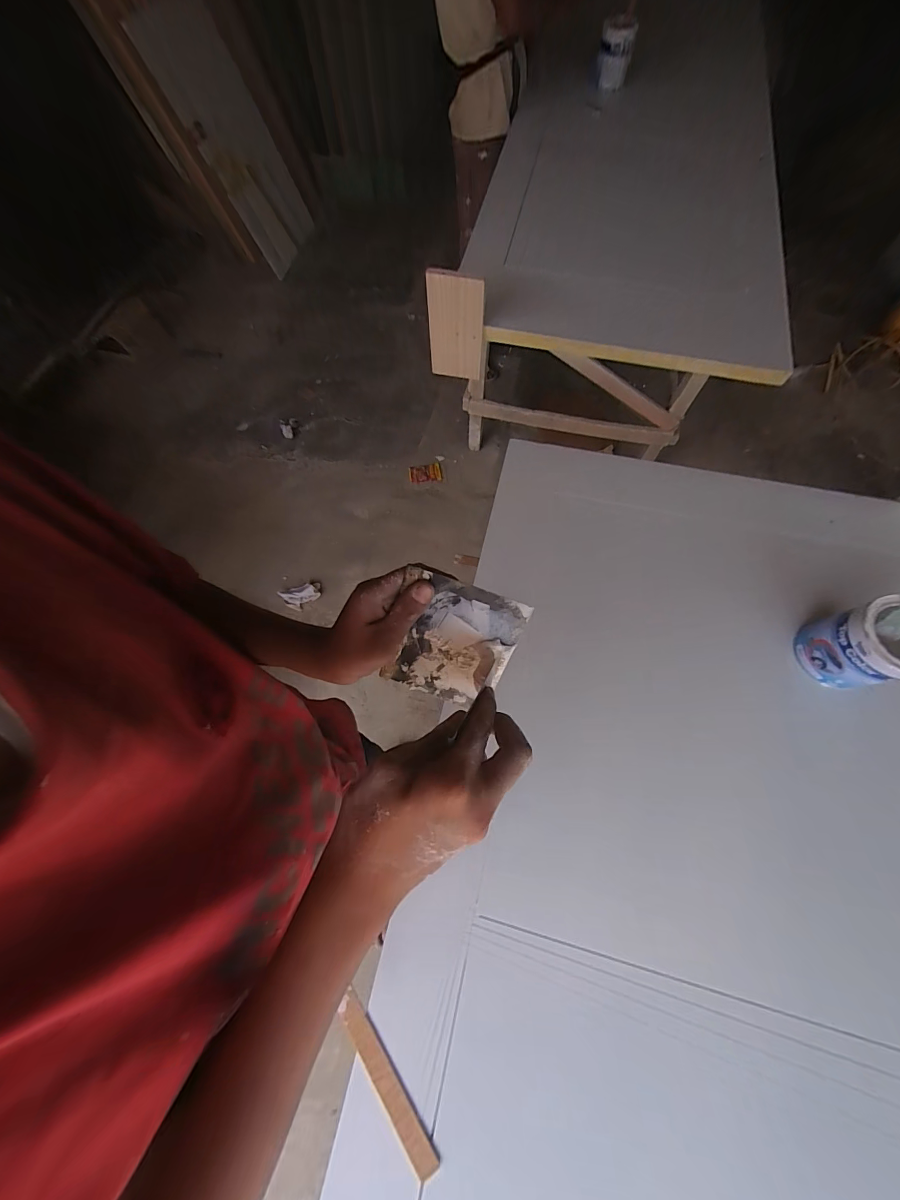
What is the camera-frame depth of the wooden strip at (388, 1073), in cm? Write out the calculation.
Edge pixels: (344, 996), (431, 1176)
True size across the view: about 24.8 cm
Apparent size = sqrt((431 - 344)^2 + (1176 - 996)^2) = 200 px
Focal length: about 400 px
Distance = focal length * true size / apparent size = 400 * 24.8 / 200 = 49.6 cm
